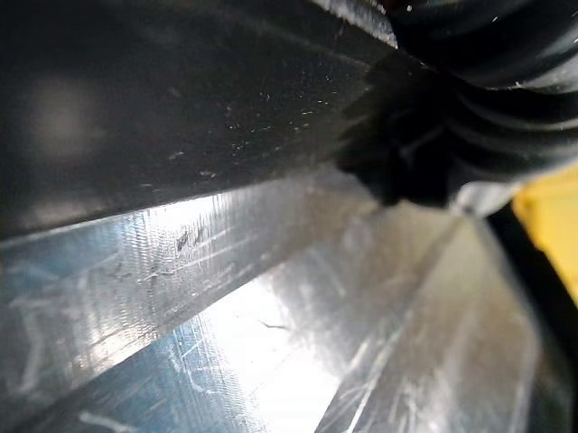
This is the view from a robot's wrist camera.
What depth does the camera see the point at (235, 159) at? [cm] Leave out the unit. 7.3
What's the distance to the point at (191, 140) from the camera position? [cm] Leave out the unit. 6.1
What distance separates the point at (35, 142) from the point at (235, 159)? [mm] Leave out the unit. 40
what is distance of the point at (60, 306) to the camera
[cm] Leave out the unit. 5.7
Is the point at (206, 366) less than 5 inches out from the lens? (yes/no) Yes.
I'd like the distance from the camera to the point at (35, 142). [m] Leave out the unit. 0.042
